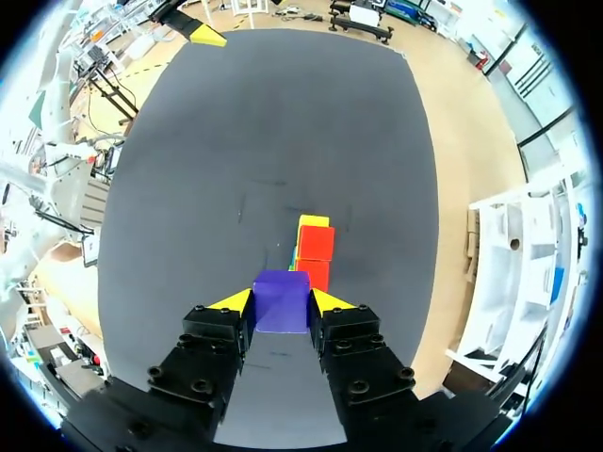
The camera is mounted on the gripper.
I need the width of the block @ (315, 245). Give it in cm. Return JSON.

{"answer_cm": 3.0}

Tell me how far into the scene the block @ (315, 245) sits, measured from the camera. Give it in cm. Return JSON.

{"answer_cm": 17.3}

